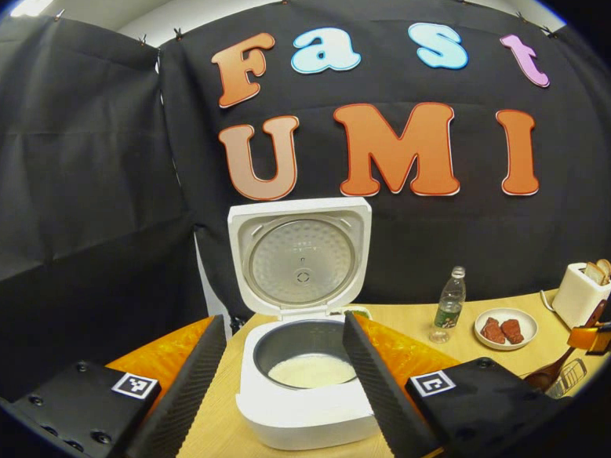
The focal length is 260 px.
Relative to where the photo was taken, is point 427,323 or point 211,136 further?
point 211,136

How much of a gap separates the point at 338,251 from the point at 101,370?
16.55 inches

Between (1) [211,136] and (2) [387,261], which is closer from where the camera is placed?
(2) [387,261]

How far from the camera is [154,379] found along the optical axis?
2.64 inches

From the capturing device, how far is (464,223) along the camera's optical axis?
2.123 feet

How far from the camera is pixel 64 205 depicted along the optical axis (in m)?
0.434

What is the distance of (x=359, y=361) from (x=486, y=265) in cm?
76.0

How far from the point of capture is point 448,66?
1.710 ft

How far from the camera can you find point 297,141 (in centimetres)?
78.7

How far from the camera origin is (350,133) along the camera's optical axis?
707 millimetres

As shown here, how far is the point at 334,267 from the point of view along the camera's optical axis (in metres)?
0.470

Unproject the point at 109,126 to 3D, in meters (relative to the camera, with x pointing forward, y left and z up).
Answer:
(0.601, 0.671, 0.403)

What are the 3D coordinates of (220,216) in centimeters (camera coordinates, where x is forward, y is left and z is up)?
(107.1, 38.1, 6.0)

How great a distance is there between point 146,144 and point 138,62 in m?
0.520

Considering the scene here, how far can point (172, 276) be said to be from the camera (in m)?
0.927

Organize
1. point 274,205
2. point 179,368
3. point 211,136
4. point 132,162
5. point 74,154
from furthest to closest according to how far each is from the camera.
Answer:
point 211,136
point 132,162
point 74,154
point 274,205
point 179,368

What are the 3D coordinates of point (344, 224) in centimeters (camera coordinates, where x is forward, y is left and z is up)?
(42.4, -6.7, 0.8)

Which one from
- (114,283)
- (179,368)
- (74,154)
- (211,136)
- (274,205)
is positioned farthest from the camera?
(211,136)

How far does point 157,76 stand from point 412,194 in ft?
4.235

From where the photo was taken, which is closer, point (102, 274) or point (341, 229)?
point (341, 229)

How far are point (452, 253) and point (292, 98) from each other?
0.778 metres

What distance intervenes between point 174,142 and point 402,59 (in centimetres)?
99.0

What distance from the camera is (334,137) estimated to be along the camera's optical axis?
0.737m
